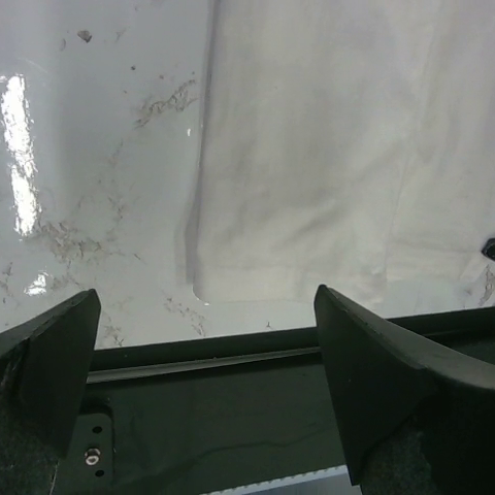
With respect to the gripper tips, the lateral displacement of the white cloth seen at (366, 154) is one hundred four millimetres right.
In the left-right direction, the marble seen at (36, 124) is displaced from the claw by eighty-six millimetres left.
